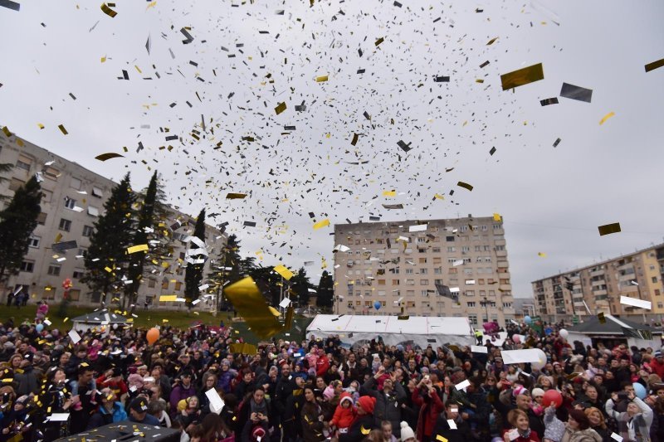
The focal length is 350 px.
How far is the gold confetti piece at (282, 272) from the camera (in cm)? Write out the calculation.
Endpoints: (276, 265), (291, 278)
True span ~ 31.9 cm
Span in the image = sqrt((291 - 276)**2 + (278 - 265)**2) = 20 px
Distance = focal length * true span / span in the image = 350 * 31.9 / 20 = 558.2 cm
